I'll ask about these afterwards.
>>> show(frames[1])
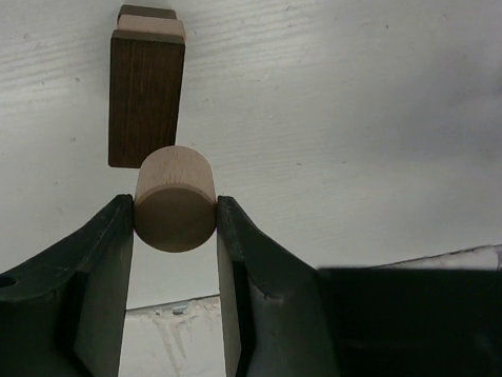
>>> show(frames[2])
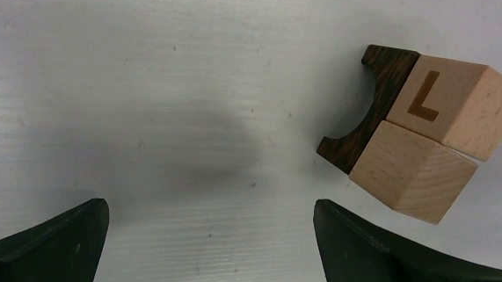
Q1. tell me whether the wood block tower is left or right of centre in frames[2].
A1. right

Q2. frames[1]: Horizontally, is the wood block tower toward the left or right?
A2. left

